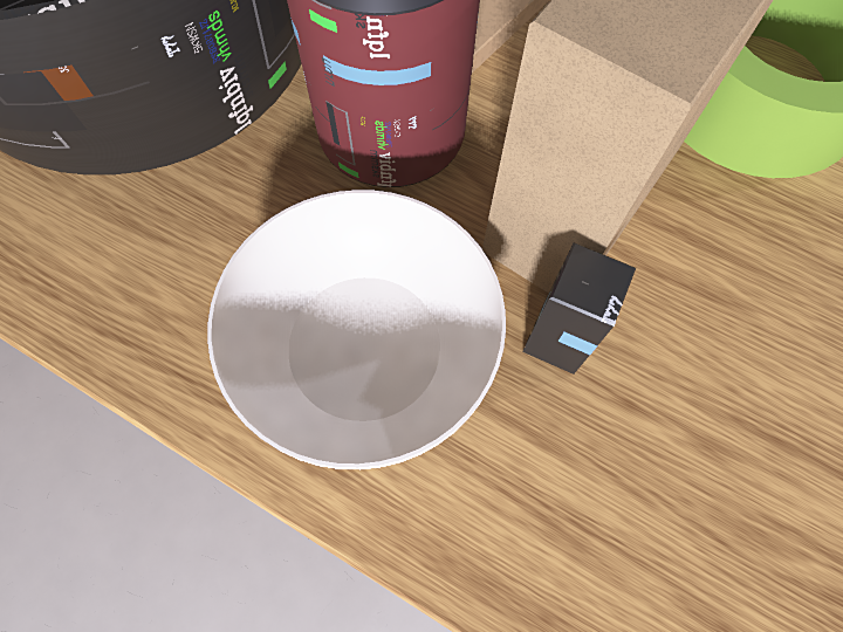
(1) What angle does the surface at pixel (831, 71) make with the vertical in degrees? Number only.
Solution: 0
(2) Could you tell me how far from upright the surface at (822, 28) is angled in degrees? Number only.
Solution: 0
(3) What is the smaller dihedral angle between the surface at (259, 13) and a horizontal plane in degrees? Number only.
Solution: 82
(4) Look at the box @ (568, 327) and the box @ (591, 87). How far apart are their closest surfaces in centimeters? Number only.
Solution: 0.4
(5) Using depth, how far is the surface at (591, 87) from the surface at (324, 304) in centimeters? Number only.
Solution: 14.7
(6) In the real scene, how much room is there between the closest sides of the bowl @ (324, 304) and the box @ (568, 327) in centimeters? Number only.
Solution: 1.3
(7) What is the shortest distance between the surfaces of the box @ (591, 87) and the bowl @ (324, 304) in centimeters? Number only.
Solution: 1.6
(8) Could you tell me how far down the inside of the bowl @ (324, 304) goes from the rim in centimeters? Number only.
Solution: 3.4
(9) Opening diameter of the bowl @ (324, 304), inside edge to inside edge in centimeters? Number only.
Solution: 10.9
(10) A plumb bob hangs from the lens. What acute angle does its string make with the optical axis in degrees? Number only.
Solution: 22
